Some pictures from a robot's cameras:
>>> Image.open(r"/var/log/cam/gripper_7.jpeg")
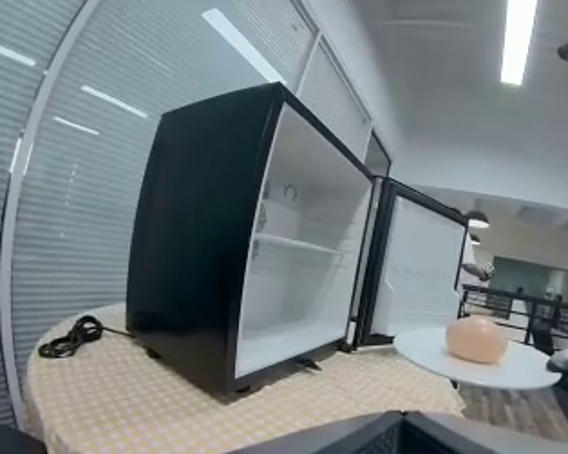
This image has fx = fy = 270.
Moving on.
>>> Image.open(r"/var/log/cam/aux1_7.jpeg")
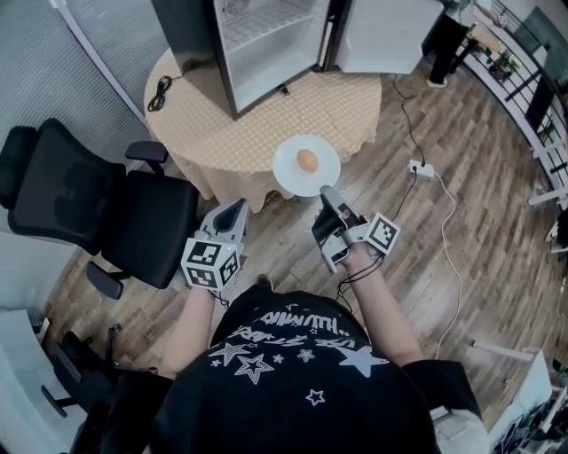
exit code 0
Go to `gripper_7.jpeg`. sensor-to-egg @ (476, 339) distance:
14.6 cm
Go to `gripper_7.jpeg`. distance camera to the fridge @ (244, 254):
40.5 cm
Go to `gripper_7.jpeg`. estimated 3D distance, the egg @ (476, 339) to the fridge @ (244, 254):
32.1 cm
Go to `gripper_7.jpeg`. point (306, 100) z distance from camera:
178.0 cm
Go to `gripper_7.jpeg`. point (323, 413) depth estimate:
37.8 cm
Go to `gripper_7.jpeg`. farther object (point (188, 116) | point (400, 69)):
Point (400, 69)
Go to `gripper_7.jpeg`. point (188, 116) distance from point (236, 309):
37.5 cm
